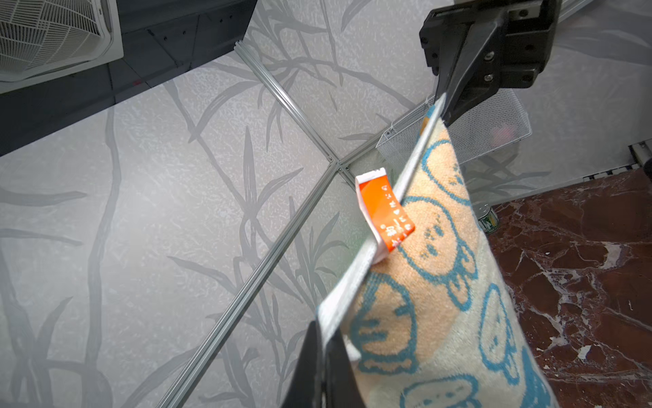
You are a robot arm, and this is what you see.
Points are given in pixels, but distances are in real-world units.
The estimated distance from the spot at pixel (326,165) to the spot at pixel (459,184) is 86.1 centimetres.
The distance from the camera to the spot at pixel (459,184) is 14.5 centimetres.
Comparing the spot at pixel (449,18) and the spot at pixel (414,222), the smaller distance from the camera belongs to the spot at pixel (414,222).
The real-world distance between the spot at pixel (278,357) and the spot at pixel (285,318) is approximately 9.8 centimetres.
